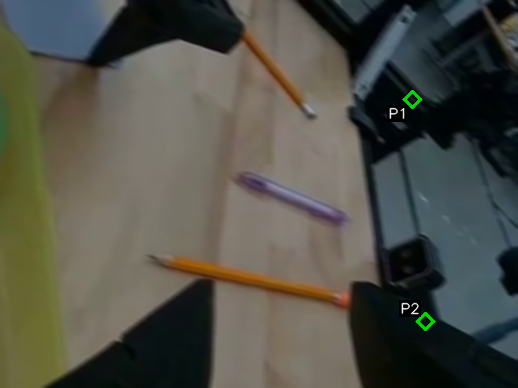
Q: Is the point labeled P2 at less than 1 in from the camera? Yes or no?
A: No
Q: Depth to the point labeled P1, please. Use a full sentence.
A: The point labeled P1 appears at a camera distance of 34.1 in.
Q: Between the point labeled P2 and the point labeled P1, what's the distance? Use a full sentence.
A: The real-world distance between the point labeled P2 and the point labeled P1 is approximately 33.1 in.
